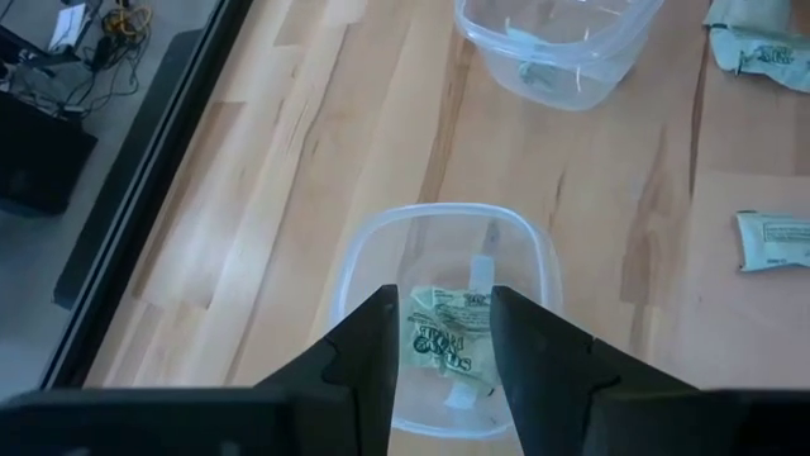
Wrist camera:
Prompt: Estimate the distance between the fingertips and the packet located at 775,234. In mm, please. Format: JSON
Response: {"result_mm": 137}

